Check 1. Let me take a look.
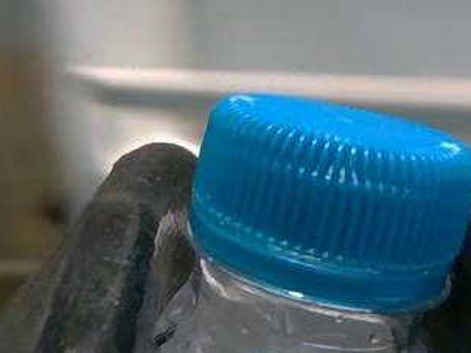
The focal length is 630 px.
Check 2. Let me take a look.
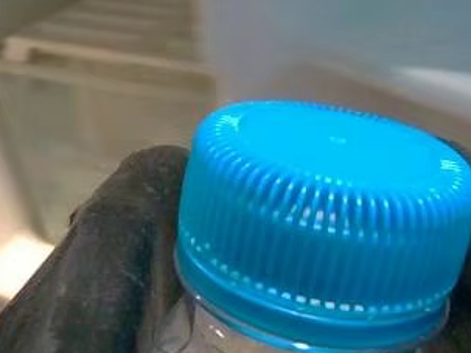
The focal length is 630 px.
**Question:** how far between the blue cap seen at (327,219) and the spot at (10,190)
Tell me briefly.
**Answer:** Approximately 68.2 cm.

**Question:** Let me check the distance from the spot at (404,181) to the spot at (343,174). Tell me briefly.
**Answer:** Somewhere around 0.6 cm.

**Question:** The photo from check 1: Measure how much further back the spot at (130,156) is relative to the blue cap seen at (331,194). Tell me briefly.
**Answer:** About 2.1 cm further away.

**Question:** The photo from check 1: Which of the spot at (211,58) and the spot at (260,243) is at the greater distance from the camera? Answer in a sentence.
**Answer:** The spot at (211,58) is further.

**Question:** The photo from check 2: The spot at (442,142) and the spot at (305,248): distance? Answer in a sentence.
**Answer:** The distance is about 2.6 cm.

